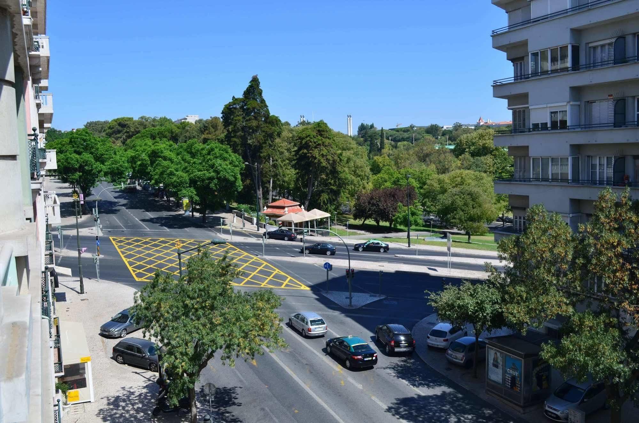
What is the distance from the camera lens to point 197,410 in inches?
845

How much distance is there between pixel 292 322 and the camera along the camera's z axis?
32.4 metres

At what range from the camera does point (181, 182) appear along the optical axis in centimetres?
6625

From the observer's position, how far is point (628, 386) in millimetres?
17312

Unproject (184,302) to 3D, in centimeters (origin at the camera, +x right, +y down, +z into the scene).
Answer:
(-457, 307, 1862)

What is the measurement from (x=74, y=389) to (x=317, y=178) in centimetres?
5329

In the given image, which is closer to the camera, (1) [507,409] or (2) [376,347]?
(1) [507,409]

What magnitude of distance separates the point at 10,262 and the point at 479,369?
25.2m

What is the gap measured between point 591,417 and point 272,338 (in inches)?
490

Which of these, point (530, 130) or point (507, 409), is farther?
point (530, 130)

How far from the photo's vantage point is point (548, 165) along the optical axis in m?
26.7

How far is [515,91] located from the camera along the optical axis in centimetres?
2780

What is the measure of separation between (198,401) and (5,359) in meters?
21.2

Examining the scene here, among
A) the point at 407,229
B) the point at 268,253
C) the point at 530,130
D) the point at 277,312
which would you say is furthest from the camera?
the point at 407,229

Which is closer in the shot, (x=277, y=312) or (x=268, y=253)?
(x=277, y=312)

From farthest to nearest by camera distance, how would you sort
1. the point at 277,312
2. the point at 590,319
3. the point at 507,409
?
the point at 277,312, the point at 507,409, the point at 590,319

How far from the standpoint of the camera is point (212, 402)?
2255cm

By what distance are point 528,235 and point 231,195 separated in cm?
5033

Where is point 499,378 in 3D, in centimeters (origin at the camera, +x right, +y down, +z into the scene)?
(731, 676, 2233)

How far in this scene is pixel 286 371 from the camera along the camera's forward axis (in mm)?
25875

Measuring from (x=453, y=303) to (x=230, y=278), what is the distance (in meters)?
9.83

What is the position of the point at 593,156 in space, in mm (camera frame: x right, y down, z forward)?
(12520, -2498, 25172)

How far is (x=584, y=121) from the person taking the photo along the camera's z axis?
25.3 metres
